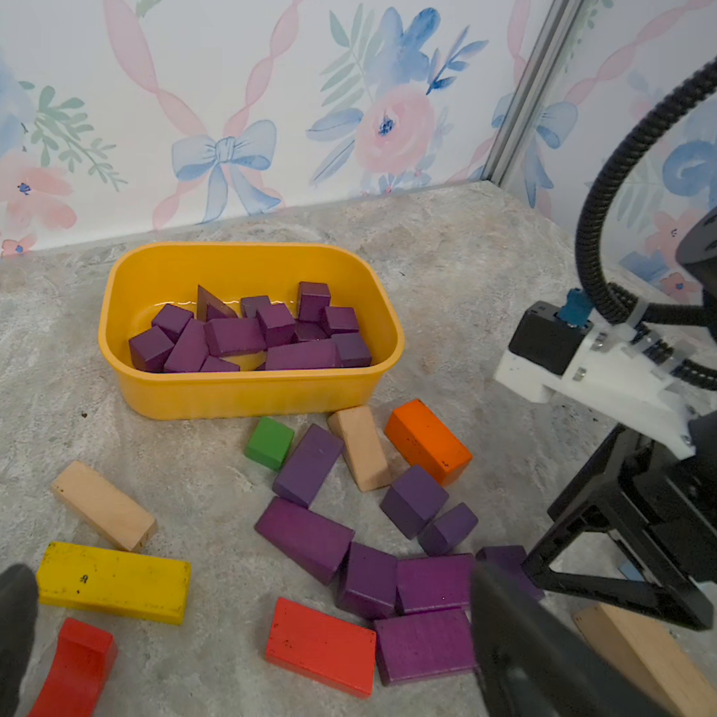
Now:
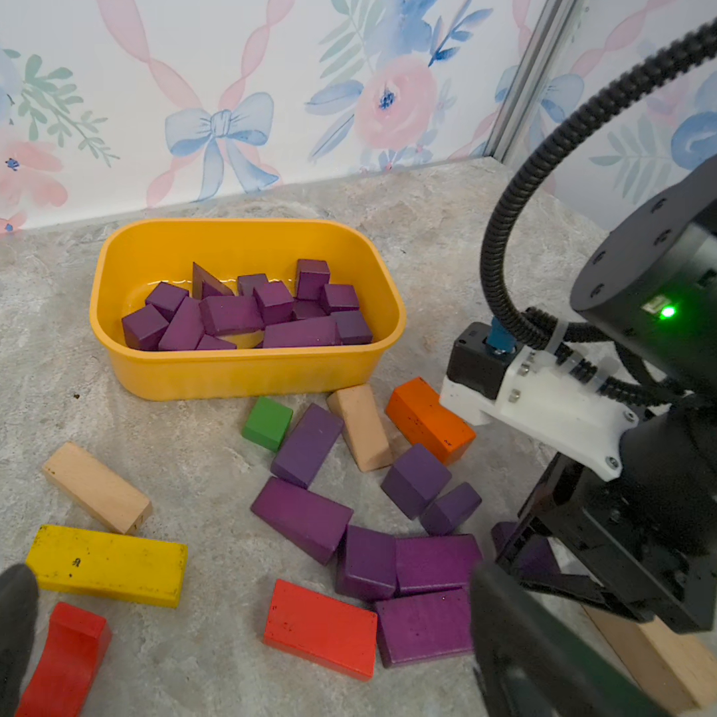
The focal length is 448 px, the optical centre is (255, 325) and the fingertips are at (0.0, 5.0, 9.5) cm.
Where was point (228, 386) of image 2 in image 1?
[231, 406]
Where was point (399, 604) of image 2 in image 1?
[397, 623]
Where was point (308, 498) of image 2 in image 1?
[309, 517]
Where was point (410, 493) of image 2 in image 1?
[409, 513]
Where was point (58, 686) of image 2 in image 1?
[66, 700]
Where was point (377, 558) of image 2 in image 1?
[377, 576]
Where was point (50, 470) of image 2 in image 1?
[58, 487]
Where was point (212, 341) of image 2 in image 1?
[216, 363]
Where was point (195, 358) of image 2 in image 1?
[199, 379]
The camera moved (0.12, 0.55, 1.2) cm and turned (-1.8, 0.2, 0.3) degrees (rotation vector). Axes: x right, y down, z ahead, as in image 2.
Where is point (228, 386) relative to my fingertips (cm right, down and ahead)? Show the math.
In image 1: (231, 406)
Lens distortion: small
Without the rotation = (231, 406) rotated by (1.8, -0.2, -0.3) degrees = (230, 392)
Shift in y = 392 − 386 = 6 px, too small to triangulate
Depth by eye ≈ 34.4 cm
Right of the camera ≈ -2.1 cm
Down from the camera ≈ 4.4 cm
Offset = (right, down, depth) − fingertips = (-2.1, 4.4, 34.4) − (0.0, 5.0, 9.5) = (-2.1, -0.6, 24.9) cm
Between the fingers? no
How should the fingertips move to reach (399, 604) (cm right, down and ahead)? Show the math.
In image 1: (397, 623)
Lens distortion: small
Without the rotation = (397, 623) rotated by (1.8, -0.2, -0.3) degrees = (394, 602)
Shift in x = 394 − 399 = -5 px, too small to triangulate
Depth by eye ≈ 26.0 cm
Right of the camera ≈ 8.4 cm
Down from the camera ≈ 15.2 cm
Offset = (right, down, depth) − fingertips = (8.4, 15.2, 26.0) − (0.0, 5.0, 9.5) = (8.4, 10.2, 16.5) cm
Between the fingers? no
